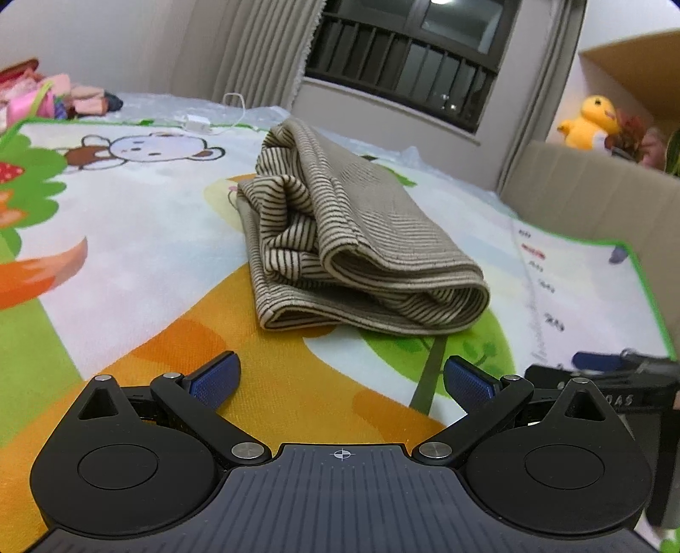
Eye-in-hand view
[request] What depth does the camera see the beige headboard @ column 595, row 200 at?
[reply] It's roughly 58.4cm from the lens.
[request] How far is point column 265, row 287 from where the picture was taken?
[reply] Maybe 18.0cm.
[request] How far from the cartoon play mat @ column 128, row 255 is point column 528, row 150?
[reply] About 139.3cm.
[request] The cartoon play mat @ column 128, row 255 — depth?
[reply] Close to 17.9cm.
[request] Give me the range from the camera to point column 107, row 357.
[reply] Around 11.4cm.
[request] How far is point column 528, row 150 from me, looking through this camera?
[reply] 107.7cm from the camera.
